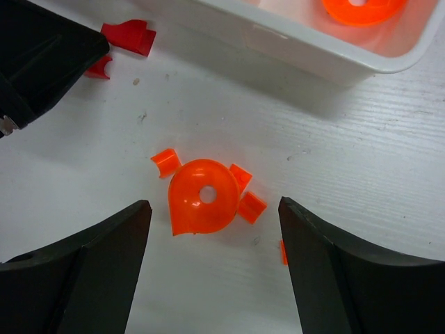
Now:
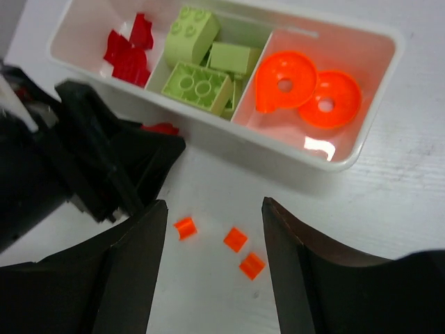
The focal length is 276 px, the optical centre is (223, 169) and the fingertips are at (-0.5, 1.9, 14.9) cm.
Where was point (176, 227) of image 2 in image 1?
[155, 162]
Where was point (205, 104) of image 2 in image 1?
out of view
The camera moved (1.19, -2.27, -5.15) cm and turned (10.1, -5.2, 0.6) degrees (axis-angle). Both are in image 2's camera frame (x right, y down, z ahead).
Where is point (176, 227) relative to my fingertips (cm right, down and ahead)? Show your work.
Same point in image 1: (155, 162)
Lens distortion: small
Without the rotation = (155, 162) rotated by (-10.1, 5.2, -0.6) degrees = (181, 211)
Disparity in y = 211 − 227 = -16 px
Pixels from centre = 211 − 169 = 42 px
Depth = (focal length × move down − pixels from centre × move ahead) / disparity = (276 × (-2.27) − 42 × (-5.15)) / (-16) = (-626.52 − (-216.3)) / (-16) = -410.22 / (-16) = 25.6 cm
Right of the camera = (x − centre x) × depth / focal length = (176 − 223) × 25.6 / 276 = -4.4 cm
Down from the camera = (y − centre y) × depth / focal length = (227 − 169) × 25.6 / 276 = 5.4 cm
Offset = (right, down, depth) − fingertips = (-4.4, 5.4, 25.6) − (-0.5, 1.9, 14.9) = (-3.9, 3.5, 10.7) cm
Would the fingertips close on that exact spot? no
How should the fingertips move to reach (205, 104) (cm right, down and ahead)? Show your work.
Same point in image 1: out of view, so can't triangulate
Estimated depth ≈ 21.4 cm
Right of the camera = (x − centre x) × depth / focal length = (205 − 223) × 21.4 / 276 = -1.4 cm
Down from the camera = (y − centre y) × depth / focal length = (104 − 169) × 21.4 / 276 = -5.0 cm
Offset = (right, down, depth) − fingertips = (-1.4, -5.0, 21.4) − (-0.5, 1.9, 14.9) = (-0.9, -6.9, 6.5) cm
Would the fingertips close on that exact spot? no
